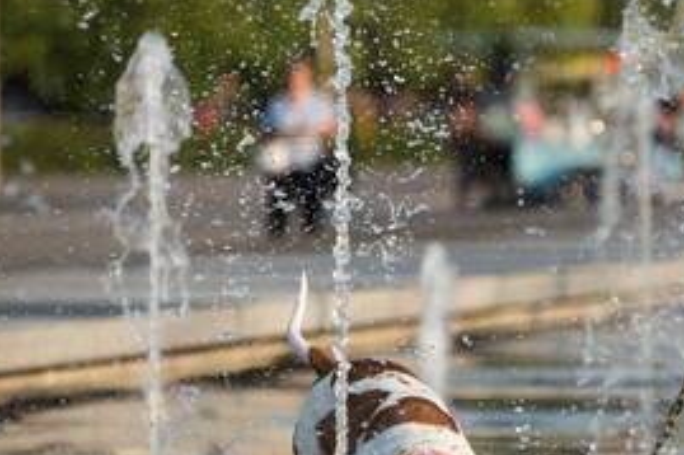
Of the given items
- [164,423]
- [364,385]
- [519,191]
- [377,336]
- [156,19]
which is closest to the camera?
[364,385]

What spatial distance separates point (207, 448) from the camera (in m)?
14.7

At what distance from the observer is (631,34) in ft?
77.7

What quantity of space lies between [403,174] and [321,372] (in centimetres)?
6107

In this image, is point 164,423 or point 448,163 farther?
point 448,163

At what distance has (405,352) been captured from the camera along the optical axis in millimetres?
21230

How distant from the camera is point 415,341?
22.0 meters

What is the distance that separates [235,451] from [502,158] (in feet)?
131

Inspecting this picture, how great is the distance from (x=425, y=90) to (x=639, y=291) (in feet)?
158

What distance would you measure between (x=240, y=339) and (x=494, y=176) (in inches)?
1333

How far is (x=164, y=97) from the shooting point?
67.4 ft

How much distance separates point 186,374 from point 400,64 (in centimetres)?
5833

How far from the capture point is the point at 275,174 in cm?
4226

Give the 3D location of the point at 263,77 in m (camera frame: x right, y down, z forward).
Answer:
(-1.27, -2.41, 67.40)

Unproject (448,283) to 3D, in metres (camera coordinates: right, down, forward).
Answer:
(0.61, 0.32, 24.10)

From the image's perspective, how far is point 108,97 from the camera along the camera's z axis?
75.6 meters

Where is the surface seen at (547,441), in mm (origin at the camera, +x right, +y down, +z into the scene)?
(738, 765, 14988)

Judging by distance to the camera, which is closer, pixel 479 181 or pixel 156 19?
pixel 479 181

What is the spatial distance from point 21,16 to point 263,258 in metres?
22.9

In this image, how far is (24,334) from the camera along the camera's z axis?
60.8 ft

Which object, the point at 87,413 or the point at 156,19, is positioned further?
the point at 156,19

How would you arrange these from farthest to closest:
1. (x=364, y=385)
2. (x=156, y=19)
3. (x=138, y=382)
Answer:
(x=156, y=19) → (x=138, y=382) → (x=364, y=385)

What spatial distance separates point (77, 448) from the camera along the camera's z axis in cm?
1472
